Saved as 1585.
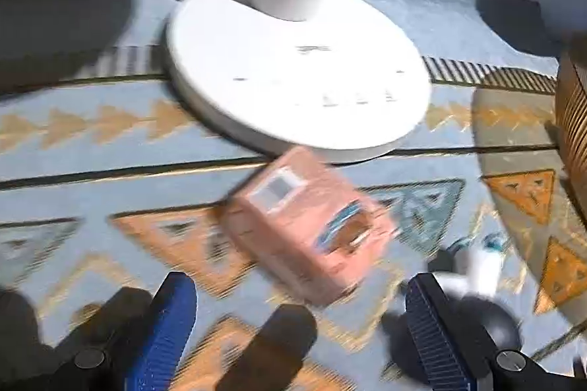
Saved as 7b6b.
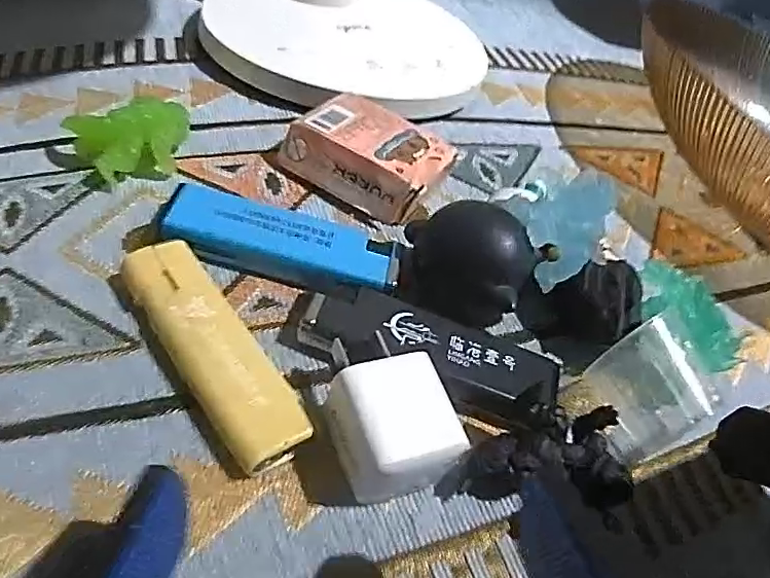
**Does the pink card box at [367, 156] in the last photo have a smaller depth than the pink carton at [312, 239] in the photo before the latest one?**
No.

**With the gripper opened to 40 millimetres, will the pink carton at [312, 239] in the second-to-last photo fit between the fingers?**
No.

